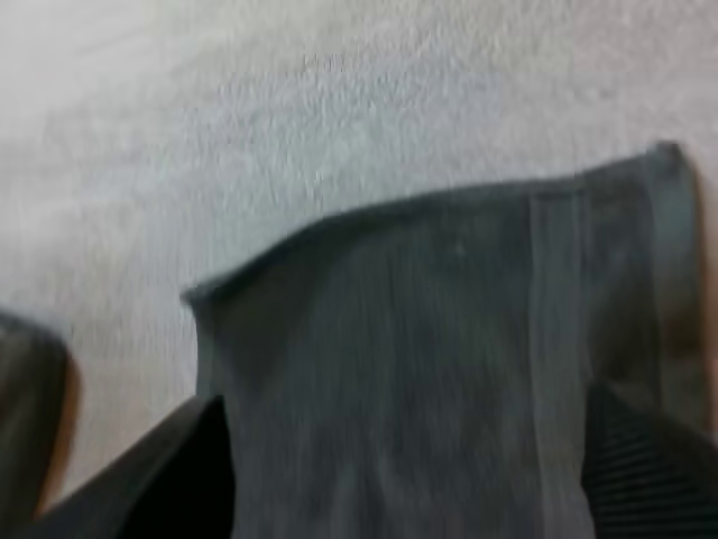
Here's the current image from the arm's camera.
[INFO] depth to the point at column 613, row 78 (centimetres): 31.7
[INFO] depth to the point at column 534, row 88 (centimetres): 33.6
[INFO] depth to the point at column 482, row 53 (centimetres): 35.6
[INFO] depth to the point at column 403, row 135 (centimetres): 37.2
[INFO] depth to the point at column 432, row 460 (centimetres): 33.1
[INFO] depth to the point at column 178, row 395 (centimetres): 41.4
